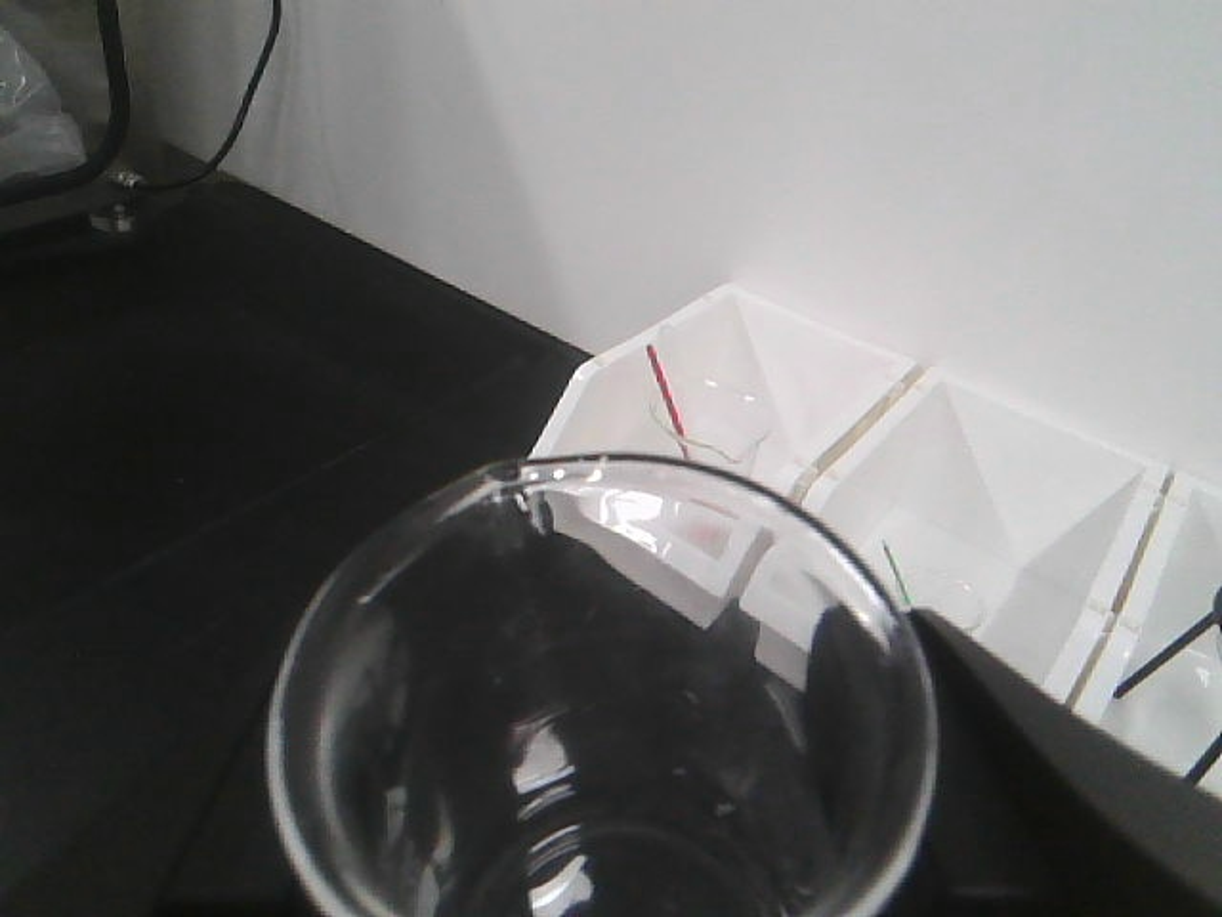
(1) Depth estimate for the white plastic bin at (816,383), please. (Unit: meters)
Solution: 0.704 m
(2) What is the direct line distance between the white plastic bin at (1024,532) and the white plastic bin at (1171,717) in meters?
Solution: 0.152 m
